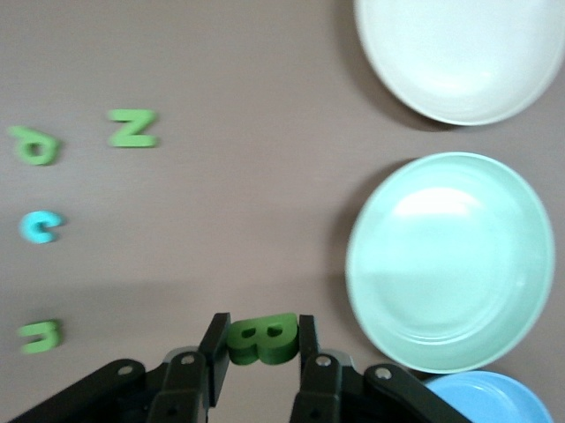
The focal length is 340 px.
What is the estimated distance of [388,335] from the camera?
0.299m

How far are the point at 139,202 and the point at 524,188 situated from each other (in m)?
0.340

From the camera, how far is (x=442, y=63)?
30.8cm

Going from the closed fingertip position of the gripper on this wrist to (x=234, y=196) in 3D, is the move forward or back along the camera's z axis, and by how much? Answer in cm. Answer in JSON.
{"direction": "forward", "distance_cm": 12.9}

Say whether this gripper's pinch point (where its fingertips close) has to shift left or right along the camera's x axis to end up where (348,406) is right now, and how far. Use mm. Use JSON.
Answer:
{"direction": "right", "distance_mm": 30}

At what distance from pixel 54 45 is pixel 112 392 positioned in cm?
27.8

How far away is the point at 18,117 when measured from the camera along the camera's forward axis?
264 millimetres

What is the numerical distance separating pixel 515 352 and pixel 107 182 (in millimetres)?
417

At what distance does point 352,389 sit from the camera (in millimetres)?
110

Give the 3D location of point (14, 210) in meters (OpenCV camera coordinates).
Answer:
(-0.214, -0.004, 0.268)

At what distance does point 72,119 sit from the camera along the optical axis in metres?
0.270

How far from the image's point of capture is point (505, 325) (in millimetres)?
328

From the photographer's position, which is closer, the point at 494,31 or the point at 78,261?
the point at 78,261

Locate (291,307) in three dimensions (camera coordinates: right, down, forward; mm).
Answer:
(6, 82, 307)

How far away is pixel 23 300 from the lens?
0.897ft

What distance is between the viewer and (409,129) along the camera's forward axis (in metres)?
0.312

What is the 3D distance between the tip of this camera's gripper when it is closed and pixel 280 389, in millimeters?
176

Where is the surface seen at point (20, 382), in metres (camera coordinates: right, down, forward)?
(-0.215, 0.137, 0.277)

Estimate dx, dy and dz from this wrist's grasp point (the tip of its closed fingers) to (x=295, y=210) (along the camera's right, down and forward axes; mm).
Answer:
(19, -67, 137)

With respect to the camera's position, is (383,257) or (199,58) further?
(383,257)

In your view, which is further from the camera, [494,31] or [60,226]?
[494,31]

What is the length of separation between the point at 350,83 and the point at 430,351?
0.838ft

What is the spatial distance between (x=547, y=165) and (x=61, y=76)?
0.444m

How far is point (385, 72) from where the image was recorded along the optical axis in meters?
0.285

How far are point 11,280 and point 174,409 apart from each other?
26.3cm
